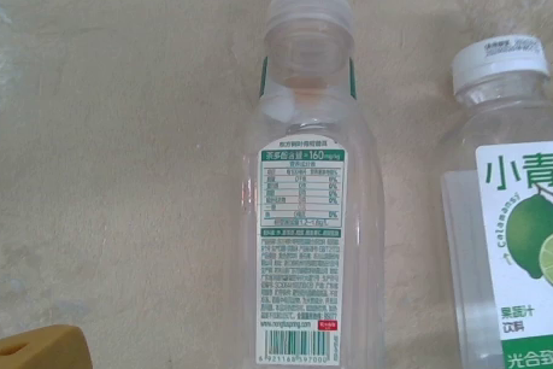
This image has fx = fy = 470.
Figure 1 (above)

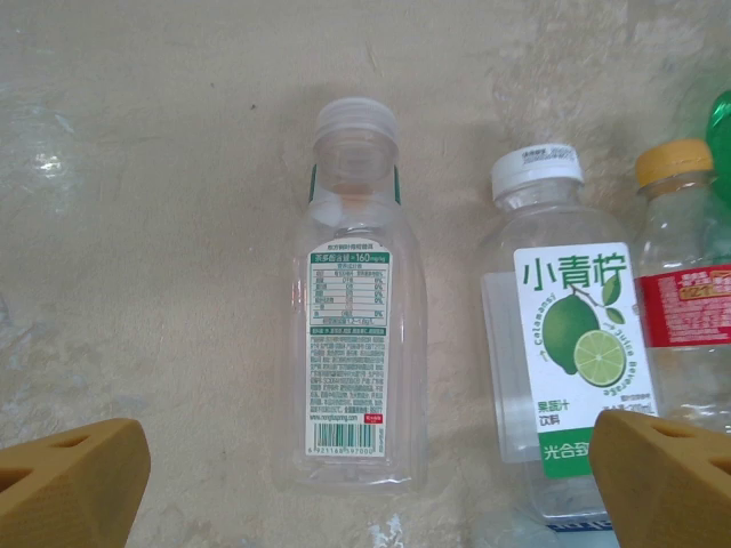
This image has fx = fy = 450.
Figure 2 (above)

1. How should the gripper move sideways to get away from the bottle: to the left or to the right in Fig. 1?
Left
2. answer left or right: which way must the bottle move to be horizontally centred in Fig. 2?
Left
